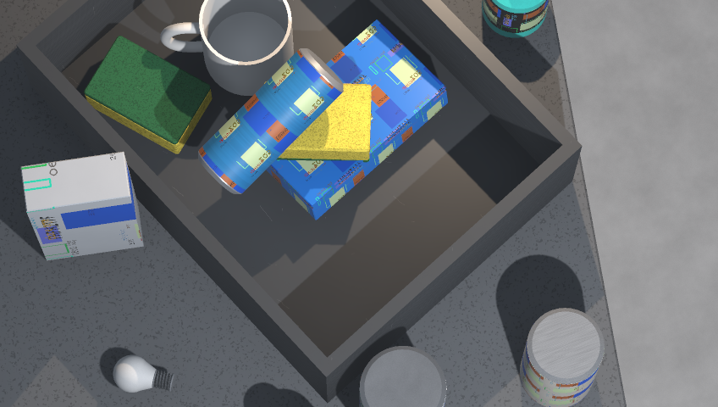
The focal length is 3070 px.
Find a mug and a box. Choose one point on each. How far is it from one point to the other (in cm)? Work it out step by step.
Mug: pixel (239, 41), depth ≈ 279.2 cm
Box: pixel (82, 205), depth ≈ 258.3 cm
Gap across the image ≈ 19.4 cm
Depth gap = 279.2 - 258.3 = 20.9 cm
Distance = √(gap across the image² + depth gap²) = √(19.4² + 20.9²) = 28.5 cm
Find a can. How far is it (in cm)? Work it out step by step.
Position in the image: (270, 121)
Opposite edges: (214, 178), (326, 65)
Apparent size = √((326 - 214)² + (178 - 65)²) = 159 px
Real size ≈ 13.7 cm
Distance from the camera = focal length · real size / apparent size = 3070 · 13.7 / 159 = 264.5 cm
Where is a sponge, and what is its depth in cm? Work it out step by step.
Position in the image: (148, 94)
Opposite edges: (99, 67), (197, 122)
Apparent size = √((197 - 99)² + (122 - 67)²) = 112 px
Real size ≈ 10.1 cm
Distance from the camera = focal length · real size / apparent size = 3070 · 10.1 / 112 = 276.8 cm
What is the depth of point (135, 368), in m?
2.690
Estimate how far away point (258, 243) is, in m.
2.749
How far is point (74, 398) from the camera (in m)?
2.717
